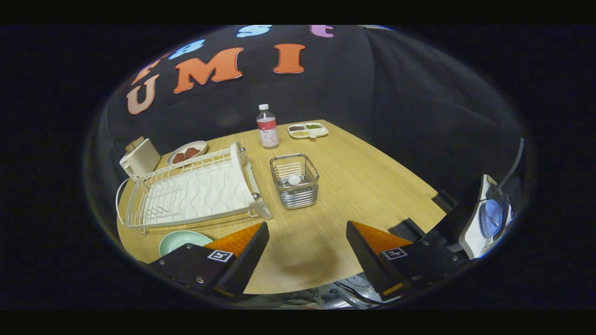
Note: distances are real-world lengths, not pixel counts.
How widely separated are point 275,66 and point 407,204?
2.662ft

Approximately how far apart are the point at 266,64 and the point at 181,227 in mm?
790

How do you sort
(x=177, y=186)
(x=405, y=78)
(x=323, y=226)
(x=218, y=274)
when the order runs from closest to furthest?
(x=218, y=274) < (x=323, y=226) < (x=177, y=186) < (x=405, y=78)

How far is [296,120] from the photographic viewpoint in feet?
2.614

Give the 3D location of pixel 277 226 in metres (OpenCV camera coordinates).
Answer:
(-0.049, 0.124, 0.293)

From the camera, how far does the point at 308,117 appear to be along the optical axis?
0.809 m

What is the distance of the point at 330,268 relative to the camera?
8.93 inches

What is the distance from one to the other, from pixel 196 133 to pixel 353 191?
0.794 m

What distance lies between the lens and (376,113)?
32.02 inches

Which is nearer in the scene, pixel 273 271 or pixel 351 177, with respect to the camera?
pixel 273 271

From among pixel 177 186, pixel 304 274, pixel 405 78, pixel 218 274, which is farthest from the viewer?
pixel 405 78

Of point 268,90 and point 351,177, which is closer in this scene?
point 351,177

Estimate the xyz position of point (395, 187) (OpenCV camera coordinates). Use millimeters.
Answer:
(258, 43, 365)

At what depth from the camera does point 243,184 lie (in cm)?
23.2

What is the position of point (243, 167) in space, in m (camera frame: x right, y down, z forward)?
(-0.169, -0.020, 0.423)

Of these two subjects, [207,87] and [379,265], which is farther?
[207,87]

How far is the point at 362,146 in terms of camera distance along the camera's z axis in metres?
0.531

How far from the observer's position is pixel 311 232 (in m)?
0.284

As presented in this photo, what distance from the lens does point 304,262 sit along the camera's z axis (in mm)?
238

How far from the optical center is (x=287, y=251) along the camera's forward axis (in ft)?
0.833

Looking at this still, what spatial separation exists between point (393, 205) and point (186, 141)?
958 millimetres

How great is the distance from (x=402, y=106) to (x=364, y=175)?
0.600 m

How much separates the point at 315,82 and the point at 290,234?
0.790m
